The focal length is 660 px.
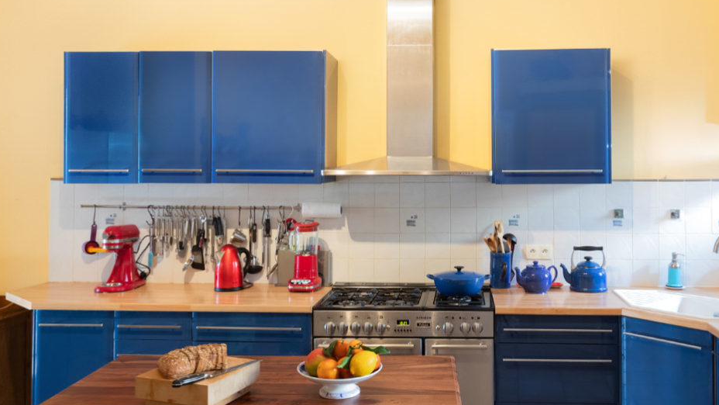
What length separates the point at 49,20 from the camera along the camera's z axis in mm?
4199

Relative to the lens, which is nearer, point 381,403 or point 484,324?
point 381,403

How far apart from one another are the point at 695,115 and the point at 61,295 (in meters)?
3.63

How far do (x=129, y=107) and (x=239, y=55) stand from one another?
66cm

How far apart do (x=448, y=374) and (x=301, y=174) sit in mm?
1743

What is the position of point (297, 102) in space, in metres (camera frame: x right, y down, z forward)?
(-0.32, -0.53, 3.60)

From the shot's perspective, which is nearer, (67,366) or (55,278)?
(67,366)

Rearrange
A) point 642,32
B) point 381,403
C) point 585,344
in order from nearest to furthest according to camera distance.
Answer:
point 381,403 < point 585,344 < point 642,32

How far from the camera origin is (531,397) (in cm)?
313

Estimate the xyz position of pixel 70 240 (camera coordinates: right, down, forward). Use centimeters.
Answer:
(-171, 23, 417)

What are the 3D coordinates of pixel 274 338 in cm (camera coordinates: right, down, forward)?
(-41, 67, 332)

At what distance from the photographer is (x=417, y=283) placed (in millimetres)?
3853

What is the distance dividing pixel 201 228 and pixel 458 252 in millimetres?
1517

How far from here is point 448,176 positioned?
151 inches

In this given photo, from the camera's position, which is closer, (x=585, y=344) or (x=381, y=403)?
(x=381, y=403)

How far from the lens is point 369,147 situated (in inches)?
155

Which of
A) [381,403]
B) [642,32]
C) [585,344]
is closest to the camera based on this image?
[381,403]

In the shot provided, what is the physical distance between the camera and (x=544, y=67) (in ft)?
11.1

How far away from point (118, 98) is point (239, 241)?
1.01m

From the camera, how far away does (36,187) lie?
4.21 m

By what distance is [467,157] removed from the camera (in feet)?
12.6

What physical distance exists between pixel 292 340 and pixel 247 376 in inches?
54.5

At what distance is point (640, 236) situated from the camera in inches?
144
